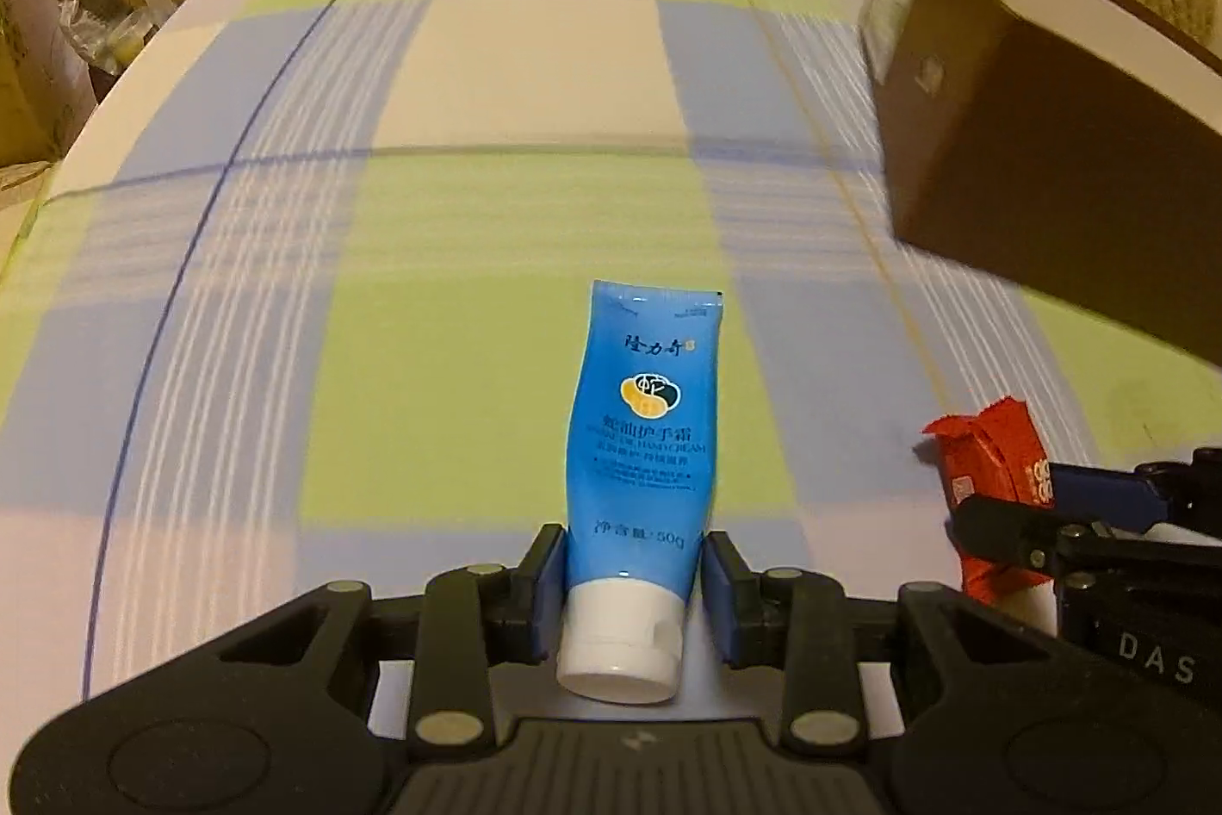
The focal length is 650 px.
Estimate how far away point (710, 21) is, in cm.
35.9
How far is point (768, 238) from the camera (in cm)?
25.3
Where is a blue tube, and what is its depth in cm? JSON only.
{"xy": [644, 418], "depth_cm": 16.9}
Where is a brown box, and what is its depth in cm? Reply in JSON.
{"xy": [1065, 146], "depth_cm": 19.8}
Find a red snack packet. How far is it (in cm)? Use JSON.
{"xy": [989, 452], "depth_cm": 17.6}
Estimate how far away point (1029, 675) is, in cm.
6.2
